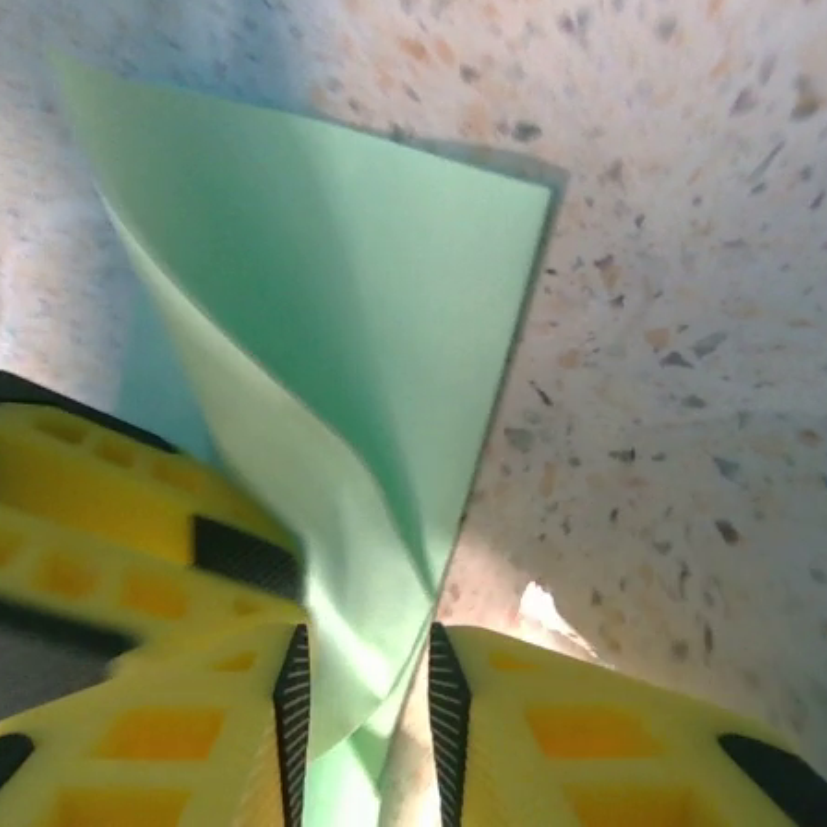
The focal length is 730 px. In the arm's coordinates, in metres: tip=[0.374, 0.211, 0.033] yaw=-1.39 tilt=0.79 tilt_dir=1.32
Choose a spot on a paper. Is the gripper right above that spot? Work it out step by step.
Paper: at (333, 272)
Where the gripper would land: (464, 604)
Offset right in the picture ≈ -0.025 m
Offset up in the picture ≈ 0.049 m
Picture right, in the arm's axes = (cos(yaw), sin(yaw)) = (cos(-1.39), sin(-1.39)) = (0.180, -0.984)
Picture up, in the arm's axes = (-sin(yaw), cos(yaw)) = (0.984, 0.180)
Move = offset right * picture right + offset up * picture up = -0.025 * (0.180, -0.984) + 0.049 * (0.984, 0.180) = (0.044, 0.033) m
Goal = tip + move = (0.374, 0.211) + (0.044, 0.033) = (0.418, 0.244) m
Length of the move = sqrt(0.044^2 + 0.033^2) = 0.055 m
Lined up (within 0.02 m)? 0.055 >= 0.02, so no
